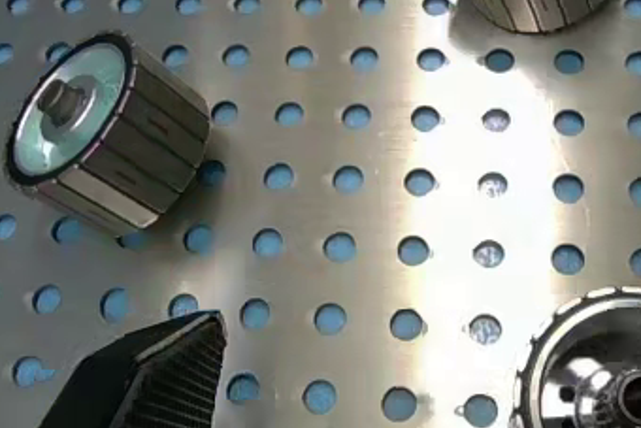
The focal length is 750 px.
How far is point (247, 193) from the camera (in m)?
0.157
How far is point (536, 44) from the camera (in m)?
0.161
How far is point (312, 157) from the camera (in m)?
0.158
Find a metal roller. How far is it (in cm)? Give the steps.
Location: (108, 134)
Edge pixels: (37, 85), (178, 195)
Size in the image = √((178 − 37)² + (195 − 85)²) = 179 px
True size ≈ 3.6 cm
Distance = focal length × true size / size in the image = 750 × 3.6 / 179 = 15.1 cm
